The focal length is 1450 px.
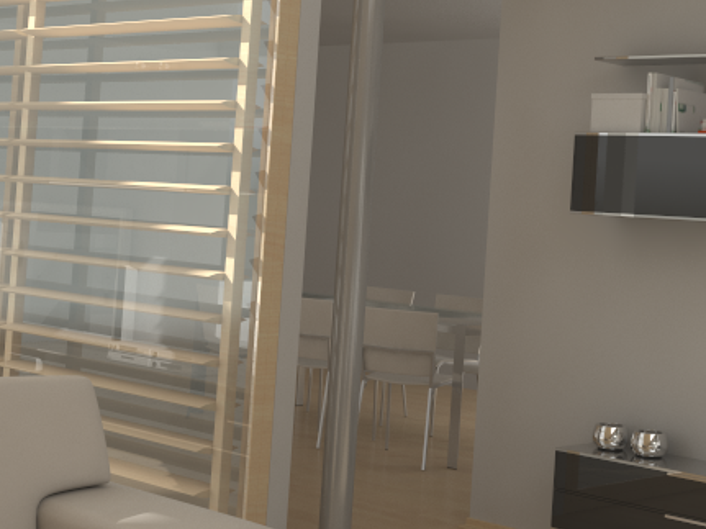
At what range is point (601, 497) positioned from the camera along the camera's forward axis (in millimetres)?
5371

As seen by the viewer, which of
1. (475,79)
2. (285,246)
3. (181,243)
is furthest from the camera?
(475,79)

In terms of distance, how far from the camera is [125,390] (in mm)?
4841

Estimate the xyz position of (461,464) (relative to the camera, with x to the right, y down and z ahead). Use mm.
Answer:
(578, 1058, 7778)

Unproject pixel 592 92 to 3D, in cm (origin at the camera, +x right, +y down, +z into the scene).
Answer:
(97, -69, 579)

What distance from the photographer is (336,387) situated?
5501 millimetres

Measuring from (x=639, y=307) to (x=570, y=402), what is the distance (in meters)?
0.51

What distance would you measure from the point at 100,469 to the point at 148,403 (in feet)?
3.98

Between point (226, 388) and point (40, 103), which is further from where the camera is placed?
point (226, 388)

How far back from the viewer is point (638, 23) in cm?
563

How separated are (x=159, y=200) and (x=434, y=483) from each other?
2.83 m

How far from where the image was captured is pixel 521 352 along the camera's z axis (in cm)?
603

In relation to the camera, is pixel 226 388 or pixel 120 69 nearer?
pixel 120 69

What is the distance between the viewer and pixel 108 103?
470 centimetres

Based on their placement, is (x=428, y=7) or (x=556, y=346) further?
(x=428, y=7)

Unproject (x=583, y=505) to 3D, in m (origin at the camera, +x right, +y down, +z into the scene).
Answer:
(0.86, 0.89, 5.43)

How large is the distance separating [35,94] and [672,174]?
224 centimetres

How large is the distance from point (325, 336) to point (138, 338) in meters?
3.24

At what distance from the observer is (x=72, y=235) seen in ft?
15.3

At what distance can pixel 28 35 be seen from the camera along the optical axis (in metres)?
4.48

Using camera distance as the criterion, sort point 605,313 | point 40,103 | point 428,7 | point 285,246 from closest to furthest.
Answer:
point 40,103
point 285,246
point 605,313
point 428,7

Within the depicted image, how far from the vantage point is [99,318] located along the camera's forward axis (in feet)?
15.6

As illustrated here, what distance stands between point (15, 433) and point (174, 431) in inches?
57.4
